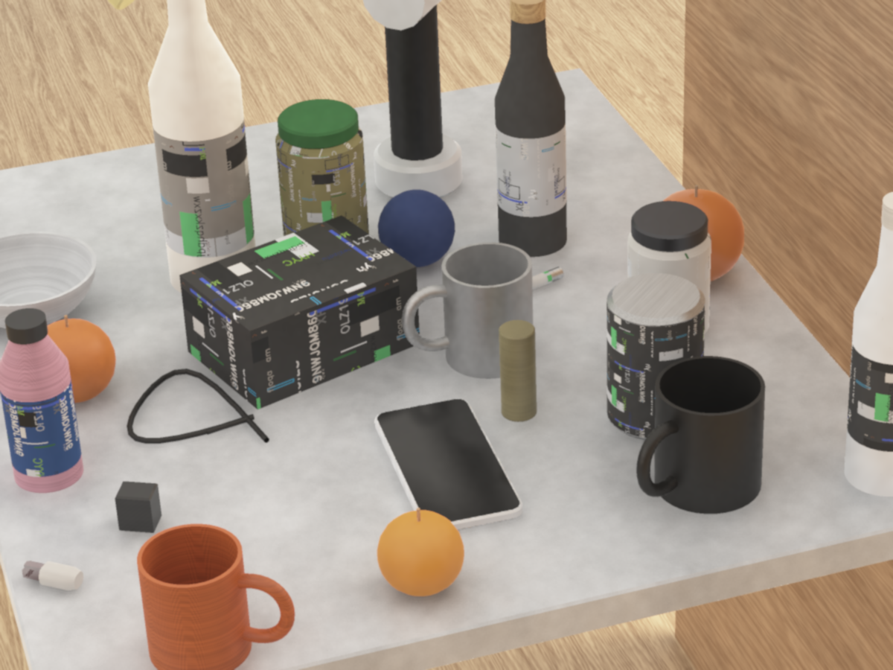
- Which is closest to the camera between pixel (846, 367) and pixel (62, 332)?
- Pixel (62, 332).
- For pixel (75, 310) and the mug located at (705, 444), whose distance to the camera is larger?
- Pixel (75, 310).
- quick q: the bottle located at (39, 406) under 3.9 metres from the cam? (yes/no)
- Yes.
